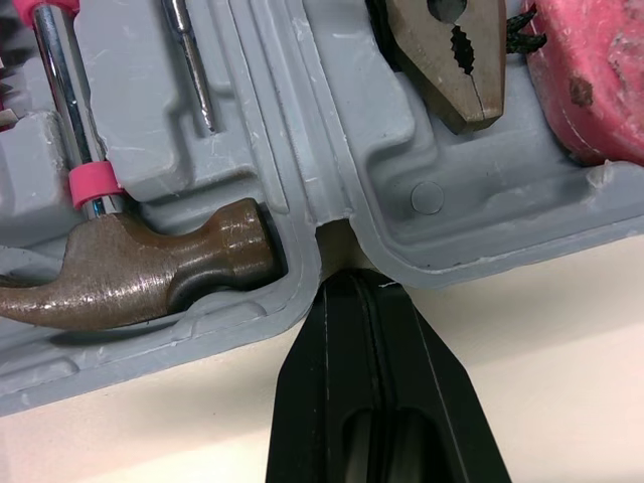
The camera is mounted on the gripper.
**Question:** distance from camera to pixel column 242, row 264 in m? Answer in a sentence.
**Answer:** The camera sees pixel column 242, row 264 at a depth of 0.090 m.

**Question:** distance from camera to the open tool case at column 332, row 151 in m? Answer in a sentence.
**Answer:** The camera sees the open tool case at column 332, row 151 at a depth of 0.087 m.

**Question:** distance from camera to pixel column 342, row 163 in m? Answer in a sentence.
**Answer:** The camera sees pixel column 342, row 163 at a depth of 0.087 m.

